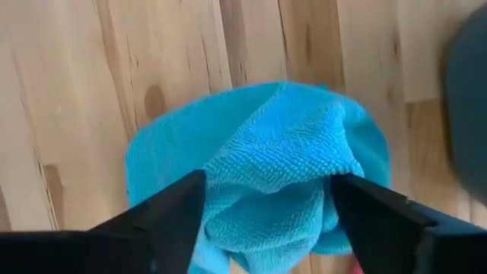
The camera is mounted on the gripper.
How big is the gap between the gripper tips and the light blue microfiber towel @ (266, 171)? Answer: 0.4 in
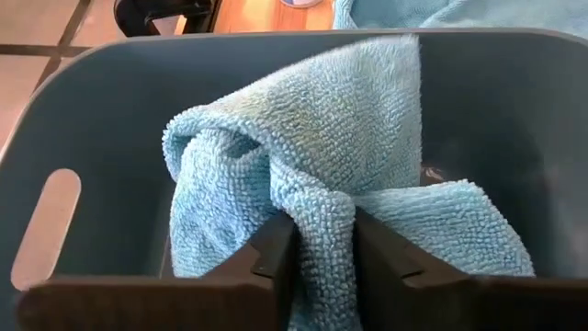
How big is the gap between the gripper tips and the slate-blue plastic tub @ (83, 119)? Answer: 5.9 in
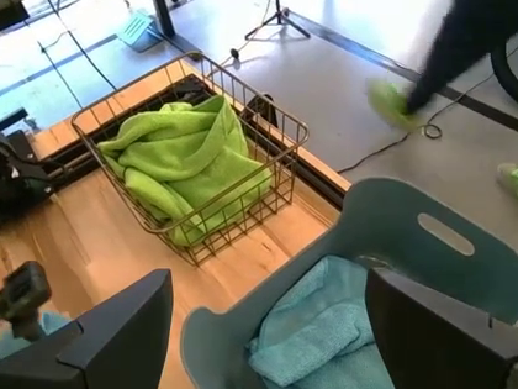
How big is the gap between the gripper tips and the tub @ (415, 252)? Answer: 14.7 in
